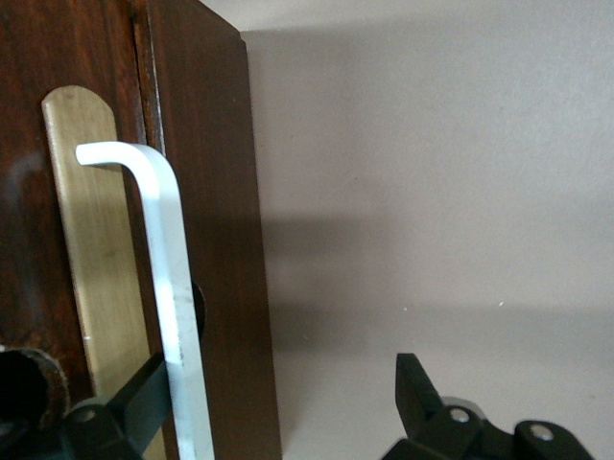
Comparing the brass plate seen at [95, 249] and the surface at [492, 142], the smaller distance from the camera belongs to the brass plate seen at [95, 249].
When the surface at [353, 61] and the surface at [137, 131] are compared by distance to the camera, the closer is the surface at [137, 131].
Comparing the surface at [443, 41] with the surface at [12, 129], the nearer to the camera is the surface at [12, 129].
